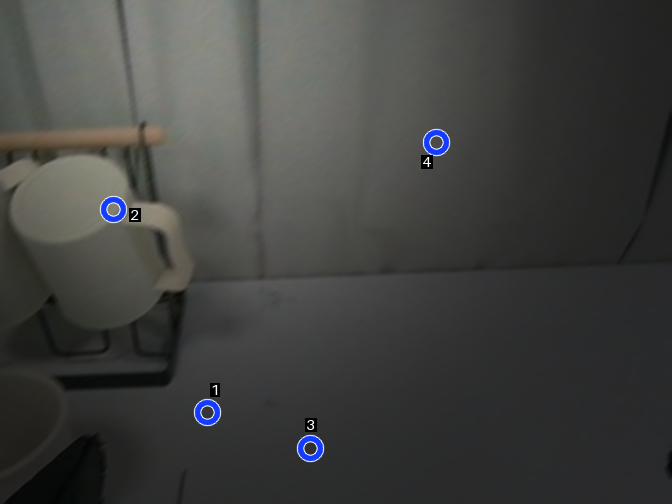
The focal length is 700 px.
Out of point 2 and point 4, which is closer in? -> Point 2.
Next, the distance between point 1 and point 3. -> 3.2 in.
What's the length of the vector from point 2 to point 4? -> 10.7 in.
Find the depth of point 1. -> 19.2 in.
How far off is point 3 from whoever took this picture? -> 18.0 in.
